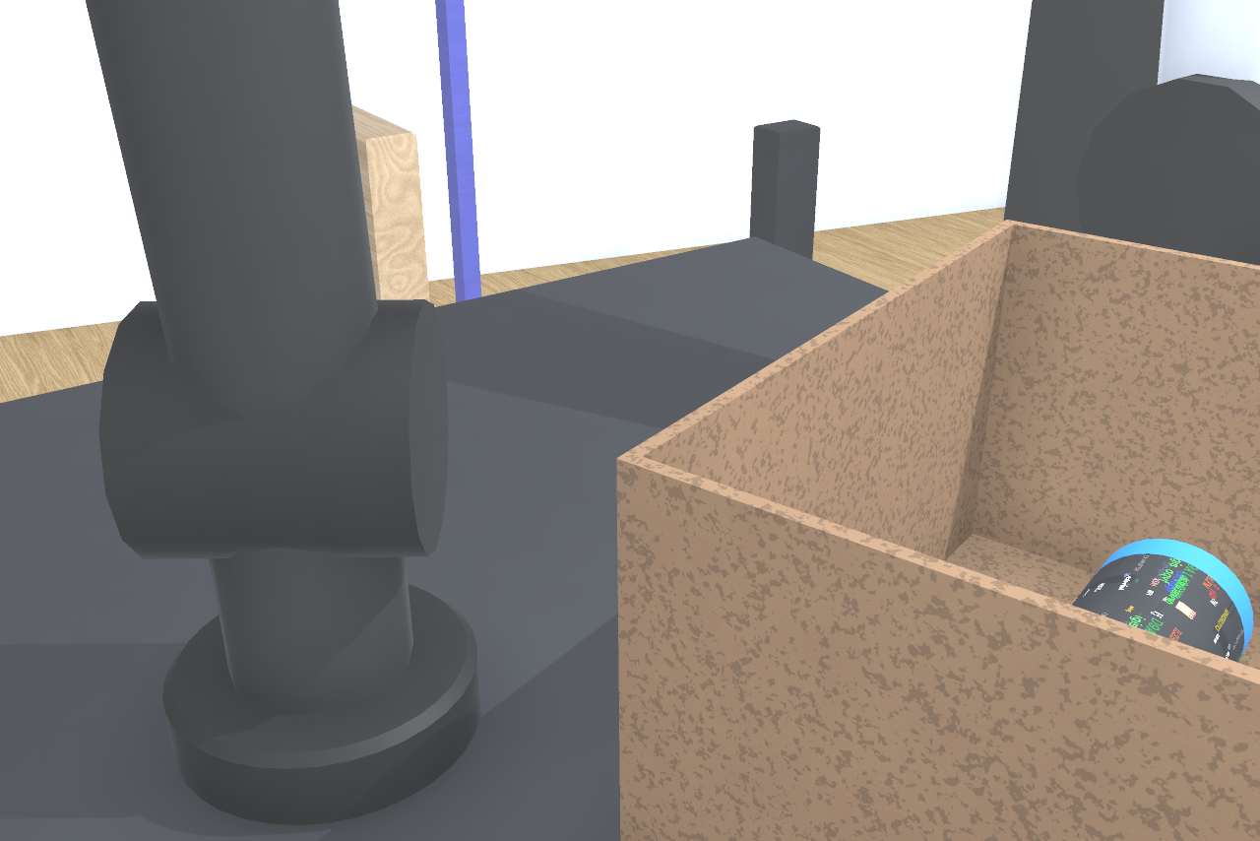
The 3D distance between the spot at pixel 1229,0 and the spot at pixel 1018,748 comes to 39.4 cm.
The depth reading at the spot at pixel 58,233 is 265.1 cm.
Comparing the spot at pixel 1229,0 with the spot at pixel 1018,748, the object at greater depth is the spot at pixel 1229,0.
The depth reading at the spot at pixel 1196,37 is 57.5 cm.
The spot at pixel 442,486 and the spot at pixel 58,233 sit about 246.6 cm from each other.
